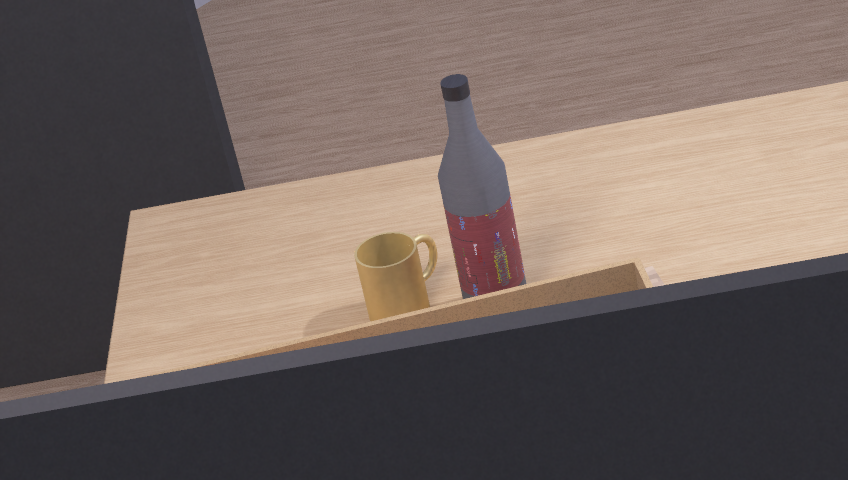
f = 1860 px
Operator: Give the depth of the spot at pixel column 406, row 266 relative to the camera.
Options: 7.0 feet | 0.7 feet | 1.5 feet | 3.2 feet
Robot: 7.0 feet
Operator: Give the depth of the spot at pixel column 127, row 373 relative to the camera.
Options: 10.6 feet | 4.9 feet | 7.2 feet
Robot: 7.2 feet
Operator: Give the depth of the spot at pixel column 520, row 260 relative to the camera.
Options: 3.4 feet | 7.0 feet
Robot: 7.0 feet
Operator: Give the depth of the bottle near column 477, row 201 relative to the camera.
Options: 4.0 feet | 11.4 feet | 19.2 feet | 6.7 feet
Robot: 6.7 feet
